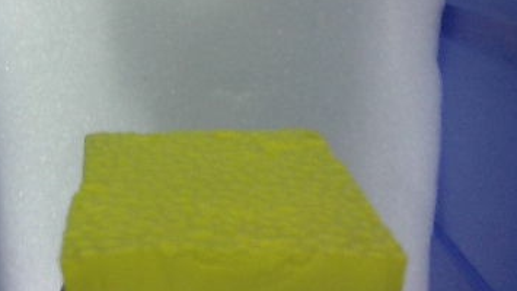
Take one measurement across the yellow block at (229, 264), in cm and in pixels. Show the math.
Real span: about 5.8 cm
Opposite edges: (63, 264), (405, 264)
Apparent span = 405 - 63 = 342 px
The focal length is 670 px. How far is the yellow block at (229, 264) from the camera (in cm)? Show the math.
Distance from the camera = focal length * real span / apparent span = 670 * 5.8 / 342 = 11.4 cm
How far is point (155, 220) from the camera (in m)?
0.12
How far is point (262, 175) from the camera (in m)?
0.14
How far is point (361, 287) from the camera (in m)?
0.12
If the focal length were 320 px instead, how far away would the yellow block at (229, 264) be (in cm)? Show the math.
Distance from the camera = focal length * real span / apparent span = 320 * 5.8 / 342 = 5.4 cm
